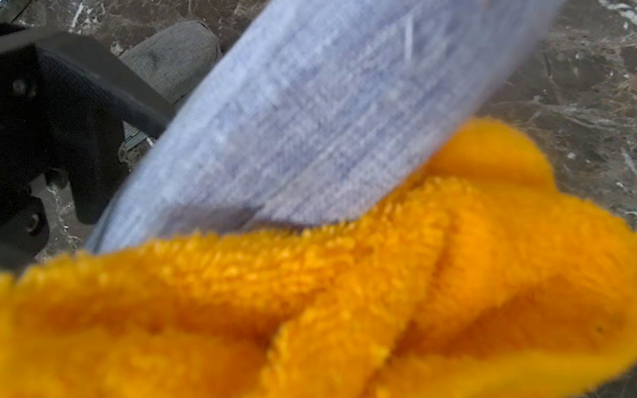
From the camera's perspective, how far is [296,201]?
5.9 cm

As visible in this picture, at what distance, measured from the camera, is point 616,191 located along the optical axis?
198mm

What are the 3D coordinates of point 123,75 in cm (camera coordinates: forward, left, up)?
(12.6, 6.6, 4.0)

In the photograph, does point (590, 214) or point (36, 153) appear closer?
point (590, 214)

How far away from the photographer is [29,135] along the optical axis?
0.125 m

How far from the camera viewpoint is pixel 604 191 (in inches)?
7.87

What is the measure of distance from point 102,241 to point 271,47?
5.4cm

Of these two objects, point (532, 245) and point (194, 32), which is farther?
point (194, 32)

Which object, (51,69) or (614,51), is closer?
(51,69)

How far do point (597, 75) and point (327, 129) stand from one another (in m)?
0.243

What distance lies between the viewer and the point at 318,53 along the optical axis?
49 millimetres

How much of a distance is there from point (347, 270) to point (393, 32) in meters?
0.035

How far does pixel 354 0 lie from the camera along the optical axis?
4.6 cm

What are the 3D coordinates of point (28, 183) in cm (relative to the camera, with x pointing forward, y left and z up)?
(13.1, 9.9, 0.5)

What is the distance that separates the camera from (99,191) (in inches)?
5.66

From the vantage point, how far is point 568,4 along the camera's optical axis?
224mm

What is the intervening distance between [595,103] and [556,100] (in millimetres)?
21

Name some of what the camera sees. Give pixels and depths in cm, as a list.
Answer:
- orange cloth (303,330): 5.7 cm
